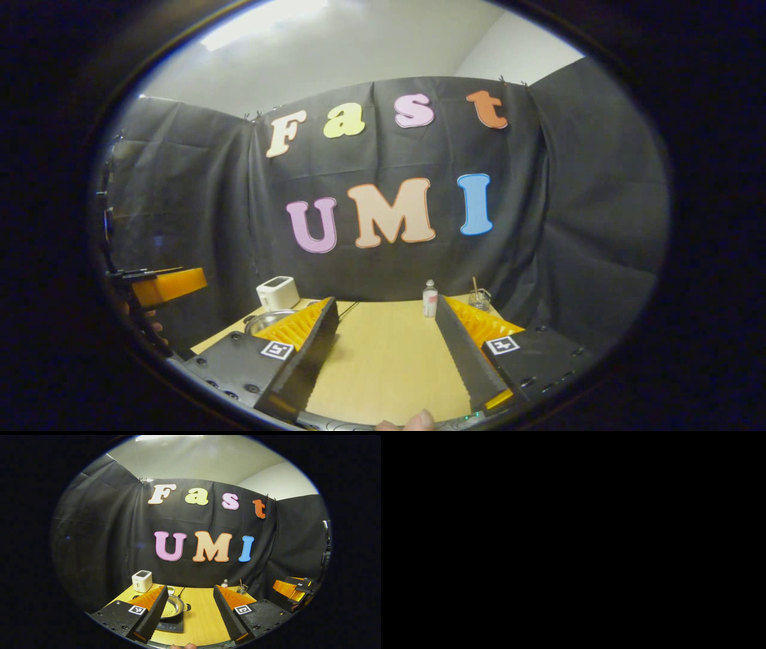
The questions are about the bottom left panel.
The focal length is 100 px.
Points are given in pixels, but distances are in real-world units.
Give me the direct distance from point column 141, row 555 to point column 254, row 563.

112.1 centimeters

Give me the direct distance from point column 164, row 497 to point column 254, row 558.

115.2 centimeters

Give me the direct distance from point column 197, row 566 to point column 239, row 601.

76.0 centimeters

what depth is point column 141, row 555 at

82.0 centimeters

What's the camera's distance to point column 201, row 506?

81.4 centimeters

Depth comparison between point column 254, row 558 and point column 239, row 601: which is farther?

point column 254, row 558

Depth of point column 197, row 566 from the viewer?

82.2 centimeters

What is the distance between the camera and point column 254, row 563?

78.9 centimeters

